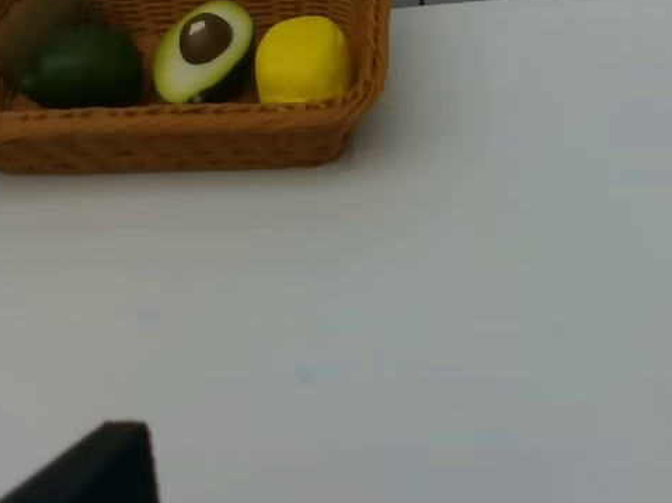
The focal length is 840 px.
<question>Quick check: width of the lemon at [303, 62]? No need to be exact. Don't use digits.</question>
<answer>six centimetres</answer>
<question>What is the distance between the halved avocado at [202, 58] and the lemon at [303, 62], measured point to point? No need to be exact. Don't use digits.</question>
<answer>seven centimetres</answer>
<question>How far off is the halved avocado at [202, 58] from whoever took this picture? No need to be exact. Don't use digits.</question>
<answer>fifty-four centimetres</answer>
